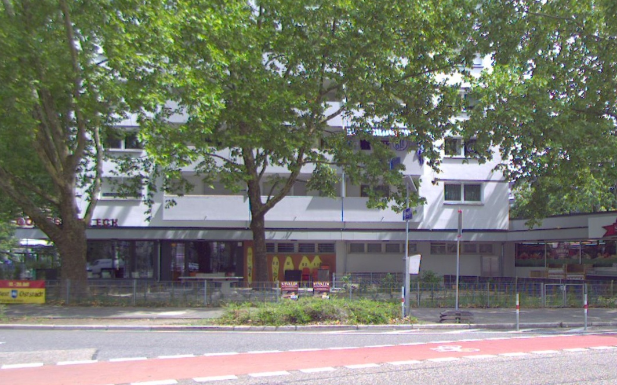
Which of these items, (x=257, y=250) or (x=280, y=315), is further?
(x=257, y=250)

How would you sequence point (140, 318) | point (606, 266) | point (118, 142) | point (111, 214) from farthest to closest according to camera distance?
point (118, 142)
point (111, 214)
point (606, 266)
point (140, 318)

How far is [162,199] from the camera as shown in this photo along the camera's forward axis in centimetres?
3477

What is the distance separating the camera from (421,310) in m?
16.5

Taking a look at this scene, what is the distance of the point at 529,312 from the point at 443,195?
753 inches

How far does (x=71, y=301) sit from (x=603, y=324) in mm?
17242

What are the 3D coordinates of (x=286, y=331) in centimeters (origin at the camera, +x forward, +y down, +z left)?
(1247, 293, 47)

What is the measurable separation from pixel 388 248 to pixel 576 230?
36.1 ft

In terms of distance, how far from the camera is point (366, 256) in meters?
34.2

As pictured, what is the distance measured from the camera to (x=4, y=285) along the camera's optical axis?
22104 millimetres

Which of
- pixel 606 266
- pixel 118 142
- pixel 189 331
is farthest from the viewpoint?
pixel 118 142

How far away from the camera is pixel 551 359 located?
7940mm

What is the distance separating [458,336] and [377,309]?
3.75 metres

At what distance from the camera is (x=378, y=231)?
32496 mm

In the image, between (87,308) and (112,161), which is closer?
(87,308)

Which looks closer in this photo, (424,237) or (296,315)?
(296,315)

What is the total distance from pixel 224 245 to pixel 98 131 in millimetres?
13406

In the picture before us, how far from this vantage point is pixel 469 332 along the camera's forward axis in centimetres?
1171

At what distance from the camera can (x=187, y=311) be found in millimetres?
17562

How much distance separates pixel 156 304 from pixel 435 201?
19789 millimetres

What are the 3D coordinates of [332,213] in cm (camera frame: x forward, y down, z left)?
(3421, 121, -146)

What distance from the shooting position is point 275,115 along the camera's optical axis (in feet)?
64.4

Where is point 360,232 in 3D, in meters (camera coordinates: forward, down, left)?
(32.53, 2.20, -3.00)
